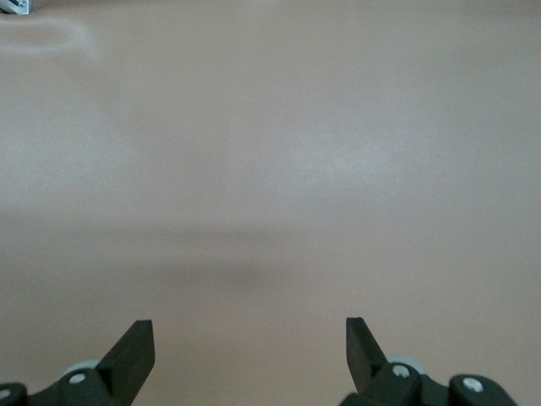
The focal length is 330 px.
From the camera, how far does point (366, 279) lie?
0.636m

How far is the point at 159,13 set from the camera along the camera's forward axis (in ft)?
2.084

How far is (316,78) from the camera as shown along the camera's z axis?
618 millimetres

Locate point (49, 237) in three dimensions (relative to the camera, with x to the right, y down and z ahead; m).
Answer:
(-0.465, 0.069, 0.676)

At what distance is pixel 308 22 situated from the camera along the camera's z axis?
2.015 ft

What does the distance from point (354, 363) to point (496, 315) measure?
64.7 cm

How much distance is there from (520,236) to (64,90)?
0.937 metres

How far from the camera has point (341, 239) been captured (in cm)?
63.5

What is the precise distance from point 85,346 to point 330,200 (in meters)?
0.590

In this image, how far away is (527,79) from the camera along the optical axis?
0.591m

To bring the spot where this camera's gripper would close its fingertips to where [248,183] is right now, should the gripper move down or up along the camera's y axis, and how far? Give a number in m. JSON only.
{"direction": "up", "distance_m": 0.100}

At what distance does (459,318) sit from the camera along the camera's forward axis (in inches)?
24.71

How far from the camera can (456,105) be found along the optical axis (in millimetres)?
603

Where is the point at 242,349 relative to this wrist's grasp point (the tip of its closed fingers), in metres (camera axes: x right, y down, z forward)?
(-0.051, 0.235, 0.496)

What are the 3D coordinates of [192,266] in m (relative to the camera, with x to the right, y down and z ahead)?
(-0.162, 0.124, 0.659)

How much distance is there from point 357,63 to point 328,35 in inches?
2.98

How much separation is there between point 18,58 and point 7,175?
240mm

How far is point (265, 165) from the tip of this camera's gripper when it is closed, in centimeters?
49.2

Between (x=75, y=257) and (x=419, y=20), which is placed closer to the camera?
(x=419, y=20)

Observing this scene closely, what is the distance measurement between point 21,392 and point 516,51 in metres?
0.788

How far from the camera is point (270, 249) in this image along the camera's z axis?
64.6cm

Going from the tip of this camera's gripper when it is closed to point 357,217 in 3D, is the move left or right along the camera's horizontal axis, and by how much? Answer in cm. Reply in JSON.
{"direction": "right", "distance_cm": 17.5}

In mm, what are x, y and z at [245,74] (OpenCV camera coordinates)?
(-52, -250, 627)
